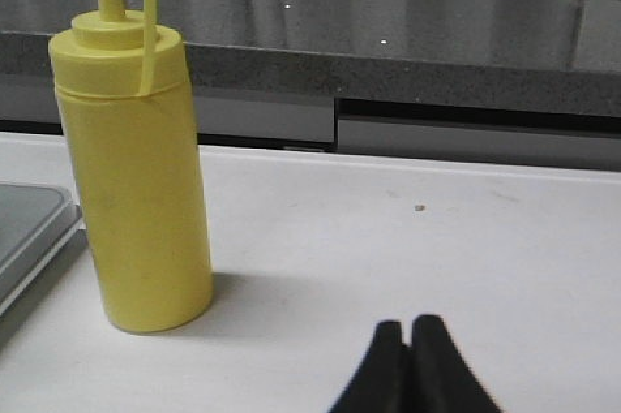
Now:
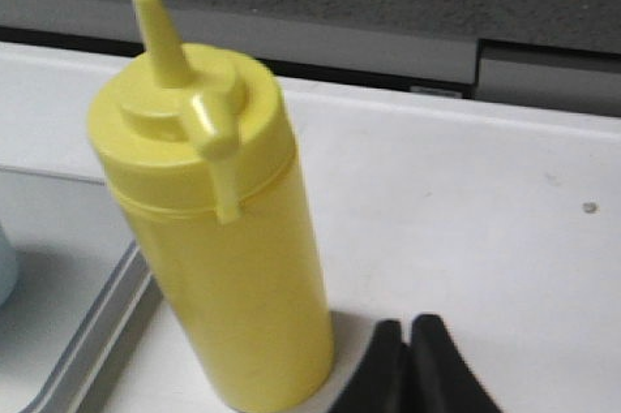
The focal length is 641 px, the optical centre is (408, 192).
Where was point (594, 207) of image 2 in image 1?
[423, 207]
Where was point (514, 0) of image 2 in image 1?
[356, 66]
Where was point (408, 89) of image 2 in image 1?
[281, 148]
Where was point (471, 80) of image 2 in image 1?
[331, 138]
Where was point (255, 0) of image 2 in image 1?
hidden
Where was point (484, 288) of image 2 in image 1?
[338, 254]
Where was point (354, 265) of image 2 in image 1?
[233, 245]
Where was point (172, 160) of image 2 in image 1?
[107, 57]
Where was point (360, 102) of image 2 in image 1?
[242, 154]
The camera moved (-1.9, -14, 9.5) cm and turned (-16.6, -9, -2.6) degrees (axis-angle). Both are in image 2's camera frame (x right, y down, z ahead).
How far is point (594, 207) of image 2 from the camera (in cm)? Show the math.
Match in image 1: (423, 207)
Lens distortion: small
With the camera's turn undone = (423, 207) rotated by (16.6, 9, 2.6) degrees = (532, 19)
Disparity in y = 19 - 207 = -188 px
Pixels from centre = 19 - 192 = -173 px
Depth = (focal length * move down - pixels from centre * move ahead) / disparity = (641 * (-14) - (-173) * 9.5) / (-188) = (-8974 - (-1643.5)) / (-188) = -7330.5 / (-188) = 39.0 cm
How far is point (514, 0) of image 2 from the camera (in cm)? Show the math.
Match in image 1: (356, 66)
Lens distortion: small
With the camera's turn undone = (356, 66) rotated by (16.6, 9, 2.6) degrees = (468, -145)
Disparity in y = -145 - 0 = -145 px
Pixels from centre = -145 - 192 = -337 px
Depth = (focal length * move down - pixels from centre * move ahead) / disparity = (641 * (-14) - (-337) * 9.5) / (-145) = (-8974 - (-3201.5)) / (-145) = -5772.5 / (-145) = 39.8 cm
